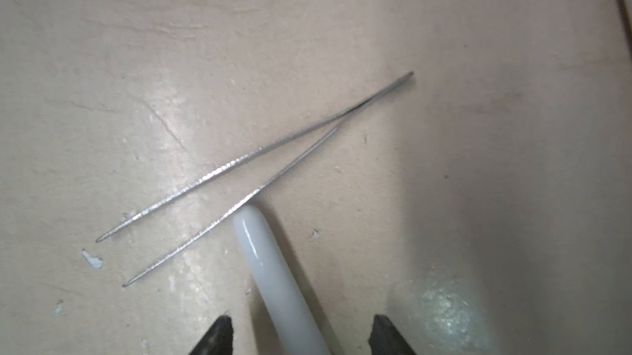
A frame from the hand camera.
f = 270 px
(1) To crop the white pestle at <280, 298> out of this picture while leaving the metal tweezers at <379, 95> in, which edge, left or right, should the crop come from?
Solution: Left.
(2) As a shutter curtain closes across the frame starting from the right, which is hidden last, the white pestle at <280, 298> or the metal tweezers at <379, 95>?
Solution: The white pestle.
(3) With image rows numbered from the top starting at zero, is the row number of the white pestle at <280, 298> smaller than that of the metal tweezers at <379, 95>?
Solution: No.
